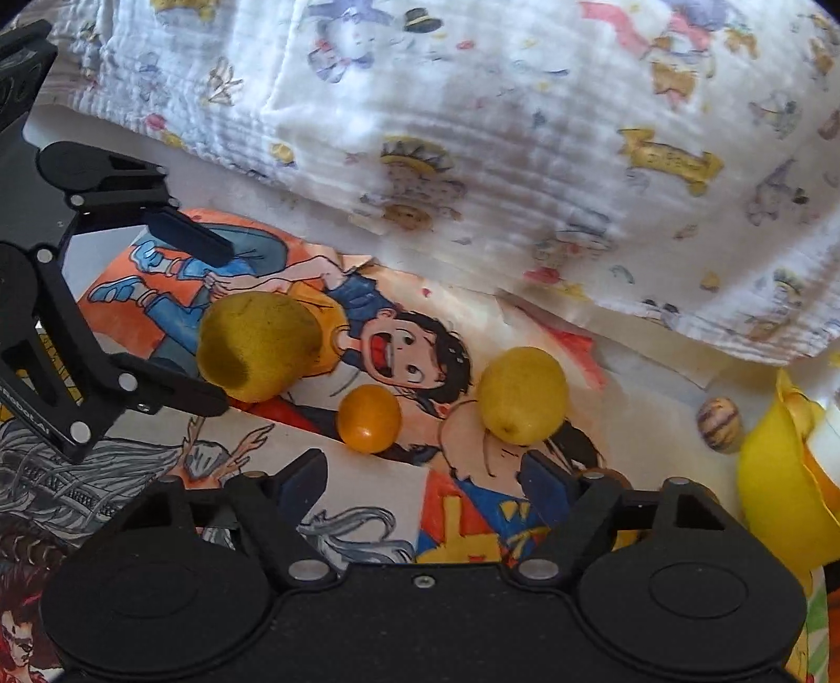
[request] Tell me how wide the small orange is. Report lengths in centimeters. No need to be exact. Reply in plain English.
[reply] A grasp on the small orange requires a jaw opening of about 3 centimeters.
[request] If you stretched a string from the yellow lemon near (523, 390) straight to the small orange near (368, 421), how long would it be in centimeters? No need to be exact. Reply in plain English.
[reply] distance from the yellow lemon near (523, 390) to the small orange near (368, 421) is roughly 9 centimeters
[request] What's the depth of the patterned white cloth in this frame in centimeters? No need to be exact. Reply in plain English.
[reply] The depth at the patterned white cloth is 16 centimeters.
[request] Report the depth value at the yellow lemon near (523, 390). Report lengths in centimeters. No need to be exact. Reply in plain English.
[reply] Seen from the camera, the yellow lemon near (523, 390) lies at a depth of 21 centimeters.
